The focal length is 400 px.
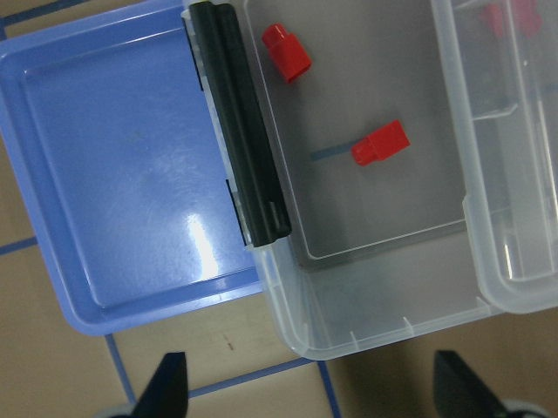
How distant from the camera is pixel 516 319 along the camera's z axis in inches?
19.64

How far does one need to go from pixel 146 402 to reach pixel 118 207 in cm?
39.0

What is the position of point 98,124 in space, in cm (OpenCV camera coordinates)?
(-20.6, -9.4, 45.3)

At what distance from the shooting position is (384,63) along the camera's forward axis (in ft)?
1.49

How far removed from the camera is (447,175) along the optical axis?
18.58 inches

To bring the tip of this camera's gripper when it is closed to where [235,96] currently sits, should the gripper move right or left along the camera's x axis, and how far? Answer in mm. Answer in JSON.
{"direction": "left", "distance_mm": 46}

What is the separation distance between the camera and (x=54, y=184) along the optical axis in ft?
1.50

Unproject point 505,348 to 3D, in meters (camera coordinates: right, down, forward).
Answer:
(0.279, 0.176, 0.503)

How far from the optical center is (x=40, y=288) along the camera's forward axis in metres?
0.48

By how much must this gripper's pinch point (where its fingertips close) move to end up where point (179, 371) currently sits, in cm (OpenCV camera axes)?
(-4.6, -0.5, -2.8)

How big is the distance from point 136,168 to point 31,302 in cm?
20.6

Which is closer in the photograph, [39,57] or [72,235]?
[39,57]

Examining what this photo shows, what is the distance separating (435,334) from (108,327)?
389 mm

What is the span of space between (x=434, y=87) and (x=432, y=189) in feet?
0.38

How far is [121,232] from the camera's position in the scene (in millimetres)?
470

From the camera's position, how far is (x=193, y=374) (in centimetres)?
49.6

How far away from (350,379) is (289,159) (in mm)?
283

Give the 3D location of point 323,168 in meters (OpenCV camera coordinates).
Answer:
(0.048, -0.046, 0.466)

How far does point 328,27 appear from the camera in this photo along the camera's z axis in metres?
0.45

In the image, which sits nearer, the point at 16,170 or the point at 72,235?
the point at 16,170

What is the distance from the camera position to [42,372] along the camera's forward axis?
0.49 metres

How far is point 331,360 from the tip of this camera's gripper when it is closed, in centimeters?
36.9

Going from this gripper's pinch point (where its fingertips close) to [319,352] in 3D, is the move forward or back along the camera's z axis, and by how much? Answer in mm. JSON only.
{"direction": "forward", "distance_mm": 155}

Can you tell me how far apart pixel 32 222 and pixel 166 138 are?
17.1 centimetres
